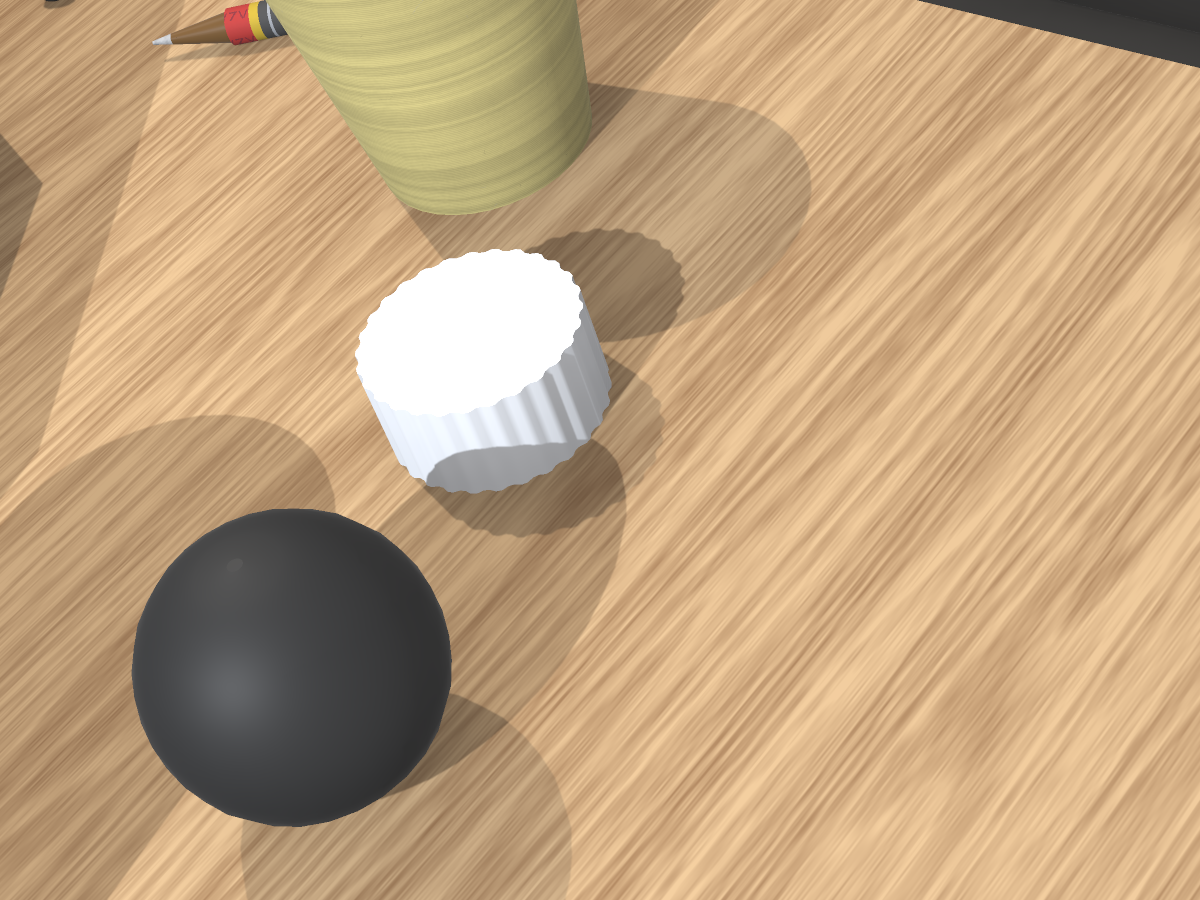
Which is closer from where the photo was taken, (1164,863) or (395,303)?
(1164,863)

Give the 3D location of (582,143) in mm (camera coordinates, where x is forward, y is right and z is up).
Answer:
(520, -4, 73)

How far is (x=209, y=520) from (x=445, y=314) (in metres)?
0.07

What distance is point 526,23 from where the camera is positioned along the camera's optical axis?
18.92 inches

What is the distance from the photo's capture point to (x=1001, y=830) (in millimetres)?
364

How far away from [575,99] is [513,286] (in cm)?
7.3

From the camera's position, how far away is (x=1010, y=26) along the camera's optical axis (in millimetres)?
511

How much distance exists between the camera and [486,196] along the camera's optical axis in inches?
20.11

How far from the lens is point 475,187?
50.8 cm

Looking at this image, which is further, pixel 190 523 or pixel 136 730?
pixel 190 523

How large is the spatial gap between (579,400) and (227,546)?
0.10 m

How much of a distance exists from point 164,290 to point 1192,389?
0.24 m

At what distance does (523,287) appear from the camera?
0.46m

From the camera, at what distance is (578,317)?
444mm

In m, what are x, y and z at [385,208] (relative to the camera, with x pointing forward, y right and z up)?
(0.526, -0.052, 0.058)

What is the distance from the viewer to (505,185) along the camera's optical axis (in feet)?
1.67
